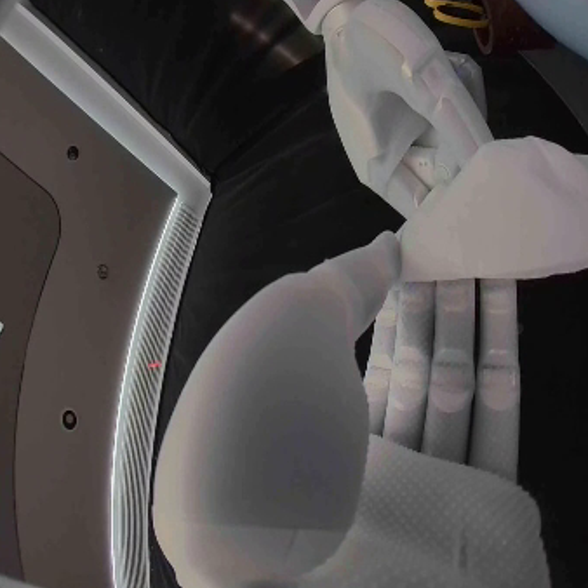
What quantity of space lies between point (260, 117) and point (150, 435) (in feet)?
4.886

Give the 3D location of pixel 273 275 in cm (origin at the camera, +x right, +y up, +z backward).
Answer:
(-7.4, 5.4, -87.9)

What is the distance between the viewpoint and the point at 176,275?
1.368 meters

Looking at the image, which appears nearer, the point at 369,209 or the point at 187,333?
the point at 369,209

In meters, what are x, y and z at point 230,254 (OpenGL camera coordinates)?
(-0.310, 0.154, -1.147)

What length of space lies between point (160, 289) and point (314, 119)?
43.42 inches

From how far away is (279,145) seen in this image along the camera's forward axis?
1.246 m

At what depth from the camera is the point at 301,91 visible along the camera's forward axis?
3.451ft

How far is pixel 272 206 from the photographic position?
106.3cm

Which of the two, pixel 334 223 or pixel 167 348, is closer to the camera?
pixel 334 223

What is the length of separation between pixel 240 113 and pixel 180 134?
0.444 metres

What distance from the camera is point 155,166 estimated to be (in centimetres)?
127.5

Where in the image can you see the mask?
[519,213]

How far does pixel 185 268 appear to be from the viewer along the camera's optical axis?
1.409 m

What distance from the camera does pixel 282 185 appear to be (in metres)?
1.071

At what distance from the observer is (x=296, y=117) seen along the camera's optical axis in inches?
45.28

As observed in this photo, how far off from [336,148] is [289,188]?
0.804 feet

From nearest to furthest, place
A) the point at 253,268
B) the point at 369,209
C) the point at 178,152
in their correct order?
the point at 369,209 < the point at 253,268 < the point at 178,152
